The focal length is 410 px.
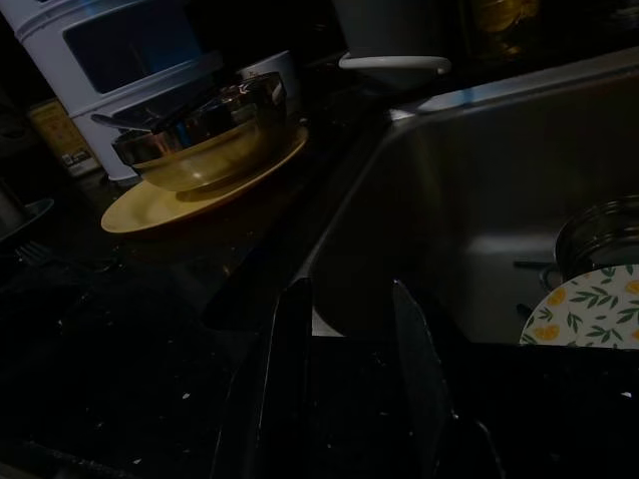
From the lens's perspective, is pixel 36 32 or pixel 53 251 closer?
pixel 53 251

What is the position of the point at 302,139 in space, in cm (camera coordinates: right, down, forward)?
(-1.5, -8.8, 36.0)

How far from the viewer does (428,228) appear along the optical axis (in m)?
0.485

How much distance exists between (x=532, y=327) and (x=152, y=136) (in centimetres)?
35.8

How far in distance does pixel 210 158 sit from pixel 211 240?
3.24 inches

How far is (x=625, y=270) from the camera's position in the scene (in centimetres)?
34.8

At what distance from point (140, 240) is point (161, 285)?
0.100 meters

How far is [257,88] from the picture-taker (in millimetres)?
330

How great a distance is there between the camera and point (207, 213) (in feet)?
1.086

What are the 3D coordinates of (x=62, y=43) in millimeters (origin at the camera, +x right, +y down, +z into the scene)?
(-293, -223, 460)

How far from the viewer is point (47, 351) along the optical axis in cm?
22.8

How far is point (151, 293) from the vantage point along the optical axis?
0.246 m

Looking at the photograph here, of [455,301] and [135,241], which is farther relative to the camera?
[455,301]

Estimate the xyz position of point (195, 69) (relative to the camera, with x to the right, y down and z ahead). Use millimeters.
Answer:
(-159, -217, 516)

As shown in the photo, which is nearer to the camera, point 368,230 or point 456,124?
point 368,230

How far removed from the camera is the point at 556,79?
0.411 metres

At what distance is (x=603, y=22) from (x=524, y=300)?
295mm

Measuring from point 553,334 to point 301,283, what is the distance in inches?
13.04

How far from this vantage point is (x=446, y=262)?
497 mm

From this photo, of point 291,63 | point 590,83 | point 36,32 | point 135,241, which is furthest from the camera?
point 291,63

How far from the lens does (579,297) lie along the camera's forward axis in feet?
1.167

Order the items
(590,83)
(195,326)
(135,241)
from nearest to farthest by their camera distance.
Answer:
(195,326) < (135,241) < (590,83)

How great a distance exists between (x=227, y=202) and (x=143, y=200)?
0.495 feet
